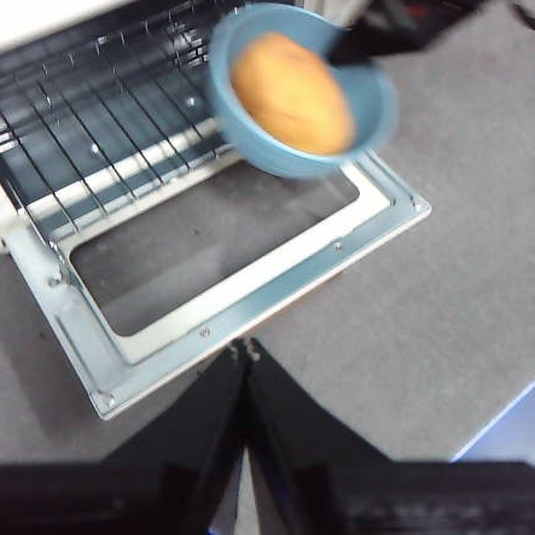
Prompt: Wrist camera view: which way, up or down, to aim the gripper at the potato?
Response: up

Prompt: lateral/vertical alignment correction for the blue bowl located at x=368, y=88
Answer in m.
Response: 0.087 m to the right / 0.039 m up

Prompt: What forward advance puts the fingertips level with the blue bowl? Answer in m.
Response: 0.299 m

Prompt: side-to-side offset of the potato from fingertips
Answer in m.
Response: 0.026 m to the right

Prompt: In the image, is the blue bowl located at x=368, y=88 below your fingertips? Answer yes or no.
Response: no

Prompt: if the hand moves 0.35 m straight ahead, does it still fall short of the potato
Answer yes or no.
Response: no

